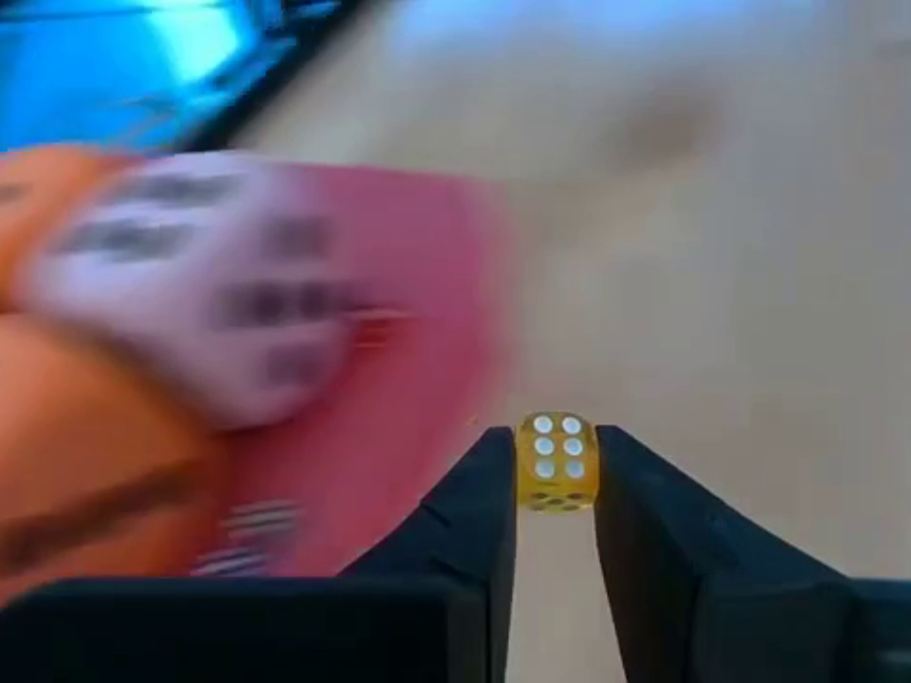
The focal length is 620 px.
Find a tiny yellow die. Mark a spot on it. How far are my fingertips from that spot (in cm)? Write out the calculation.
Where the fingertips would meet: pixel (541, 455), depth ≈ 11.0 cm
Tiny yellow die: pixel (557, 461), depth ≈ 9.5 cm
Forward = object depth - fingertip depth = 9.5 - 11.0 = -1.5 cm
Right of the fingertips ≈ 0.1 cm
Down from the fingertips ≈ -0.2 cm
Distance = √(forward² + right² + down²) = √((-1.5)² + 0.1² + (-0.2)²) = 1.5 cm
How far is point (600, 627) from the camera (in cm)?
17.6
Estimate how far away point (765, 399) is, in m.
0.212
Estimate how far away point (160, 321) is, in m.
0.176
